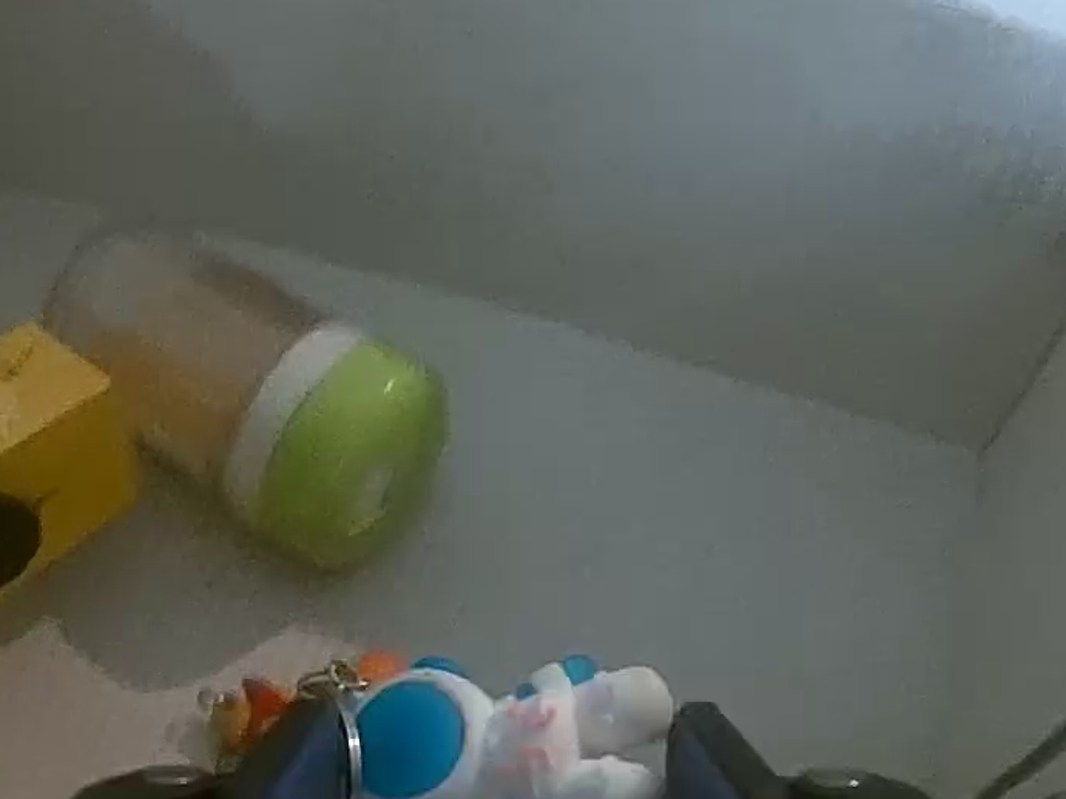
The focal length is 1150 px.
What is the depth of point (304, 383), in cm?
20.3
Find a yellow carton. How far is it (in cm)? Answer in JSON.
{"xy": [22, 418], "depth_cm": 18.4}
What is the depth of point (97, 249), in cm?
22.3
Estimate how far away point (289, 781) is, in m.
0.106
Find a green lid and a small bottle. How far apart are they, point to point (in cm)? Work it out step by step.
Green lid: pixel (357, 454), depth ≈ 20.4 cm
Small bottle: pixel (287, 412), depth ≈ 20.2 cm
Offset across the image ≈ 1.4 cm
Depth offset = 20.4 − 20.2 = 0.2 cm
Total distance = √(offset across the image² + depth offset²) = √(1.4² + 0.2²) = 1.4 cm
